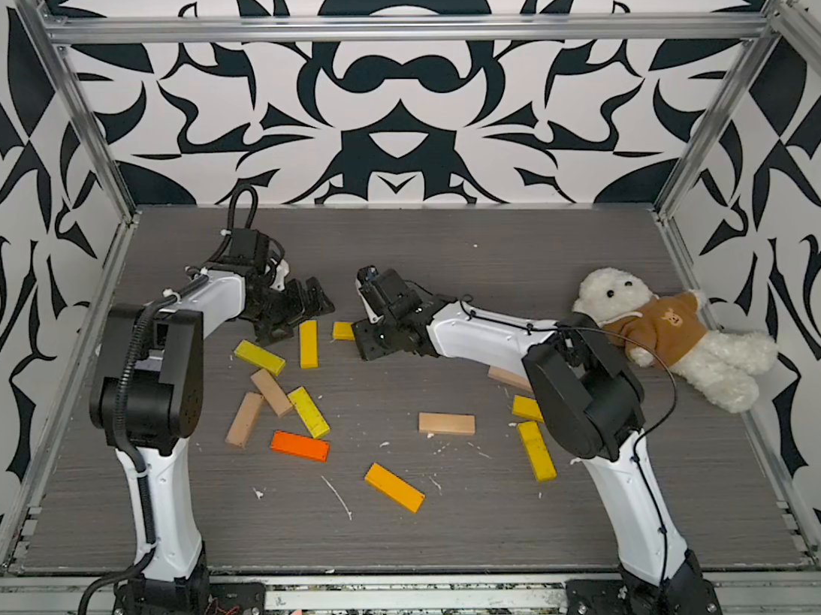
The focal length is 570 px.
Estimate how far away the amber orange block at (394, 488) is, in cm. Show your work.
Opposite edges: (366, 467), (421, 508)
Real size ~ 9.9 cm
Apparent size = sqrt((421 - 366)**2 + (508 - 467)**2) = 69 px
Distance from the camera = focal length * real size / apparent size = 570 * 9.9 / 69 = 81.8 cm
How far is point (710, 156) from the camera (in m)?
1.13
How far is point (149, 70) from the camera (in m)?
1.01
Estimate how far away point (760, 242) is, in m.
0.97
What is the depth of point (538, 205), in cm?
126.7
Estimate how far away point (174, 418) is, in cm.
54.3
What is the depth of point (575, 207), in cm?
127.7
